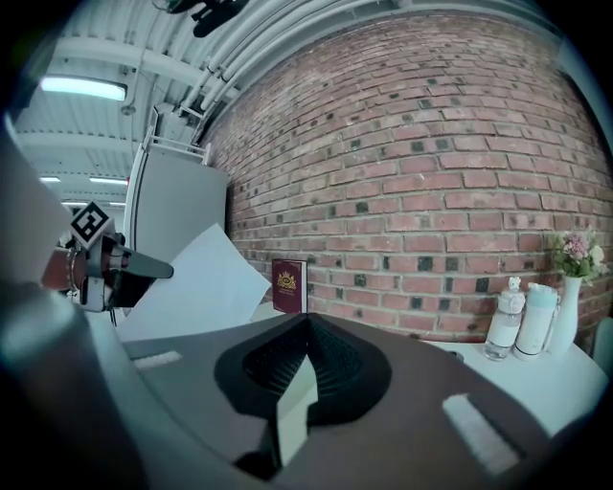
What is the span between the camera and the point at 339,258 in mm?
477

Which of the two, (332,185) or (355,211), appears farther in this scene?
(332,185)

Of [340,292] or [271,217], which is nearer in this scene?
[340,292]

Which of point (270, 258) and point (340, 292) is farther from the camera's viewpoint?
point (270, 258)

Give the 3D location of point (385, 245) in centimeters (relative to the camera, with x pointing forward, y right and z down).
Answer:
(39.4, 22.6, 0.7)

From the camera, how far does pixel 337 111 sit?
1.488ft

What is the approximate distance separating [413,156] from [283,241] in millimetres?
565

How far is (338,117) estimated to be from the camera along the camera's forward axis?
45.3 centimetres

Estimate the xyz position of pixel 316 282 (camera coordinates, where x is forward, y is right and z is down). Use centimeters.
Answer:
(52.8, 3.1, 14.8)

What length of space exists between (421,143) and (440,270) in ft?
1.22

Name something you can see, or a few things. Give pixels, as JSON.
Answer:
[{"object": "folder", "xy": [293, 407]}, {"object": "sheet", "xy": [196, 282]}]

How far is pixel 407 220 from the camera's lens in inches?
14.06

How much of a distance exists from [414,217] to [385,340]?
15.61 inches

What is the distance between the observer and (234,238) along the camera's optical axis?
86.4 centimetres

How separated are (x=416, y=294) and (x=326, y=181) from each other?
0.47 metres

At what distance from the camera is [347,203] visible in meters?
0.46

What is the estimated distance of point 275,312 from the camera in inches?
21.90

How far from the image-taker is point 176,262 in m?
0.19
